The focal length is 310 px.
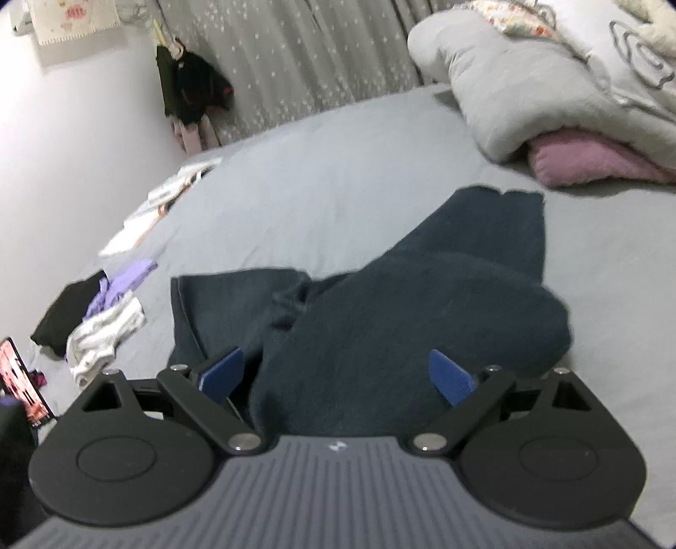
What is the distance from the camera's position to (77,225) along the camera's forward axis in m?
1.478

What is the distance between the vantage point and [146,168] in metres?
1.987

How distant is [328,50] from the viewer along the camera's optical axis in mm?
1856

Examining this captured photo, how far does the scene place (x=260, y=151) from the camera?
112.0 cm

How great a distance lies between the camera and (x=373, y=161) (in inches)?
26.16

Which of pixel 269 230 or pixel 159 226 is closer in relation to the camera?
pixel 269 230

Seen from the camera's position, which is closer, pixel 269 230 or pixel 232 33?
pixel 269 230

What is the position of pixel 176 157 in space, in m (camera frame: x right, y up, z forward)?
(-1.393, 1.013, 2.280)

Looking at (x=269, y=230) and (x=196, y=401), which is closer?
(x=196, y=401)

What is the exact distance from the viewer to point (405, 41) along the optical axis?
1738 mm

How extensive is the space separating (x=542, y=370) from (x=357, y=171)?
22.59 inches

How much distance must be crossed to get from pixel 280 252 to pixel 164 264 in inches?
14.18

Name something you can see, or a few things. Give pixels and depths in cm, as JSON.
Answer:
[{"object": "pink cushion", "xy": [591, 162], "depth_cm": 32.4}, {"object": "folded grey quilt", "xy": [527, 93], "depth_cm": 35.5}]

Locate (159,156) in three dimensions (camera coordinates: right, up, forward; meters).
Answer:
(-1.465, 0.971, 2.099)

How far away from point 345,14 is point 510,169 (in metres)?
2.061

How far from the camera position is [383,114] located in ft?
3.172

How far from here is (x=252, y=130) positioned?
8.027 feet

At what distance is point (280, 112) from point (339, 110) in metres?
1.311
